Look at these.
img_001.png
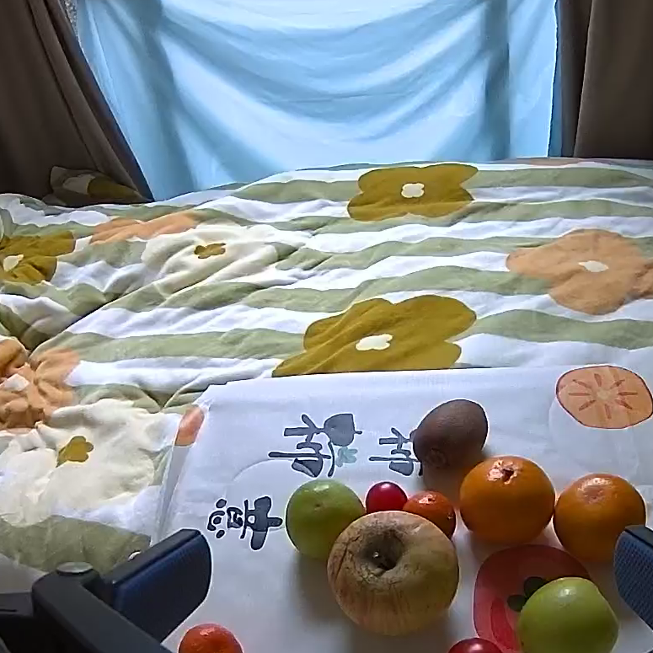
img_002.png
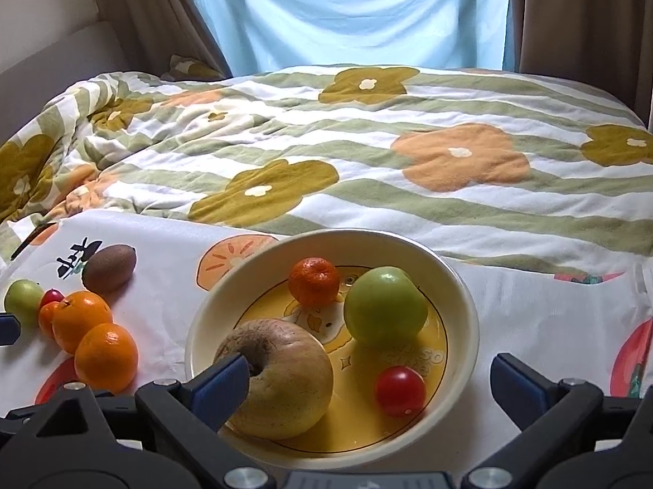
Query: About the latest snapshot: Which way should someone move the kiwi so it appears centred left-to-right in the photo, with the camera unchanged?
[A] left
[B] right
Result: [B] right
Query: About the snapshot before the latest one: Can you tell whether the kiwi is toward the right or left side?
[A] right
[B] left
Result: [A] right
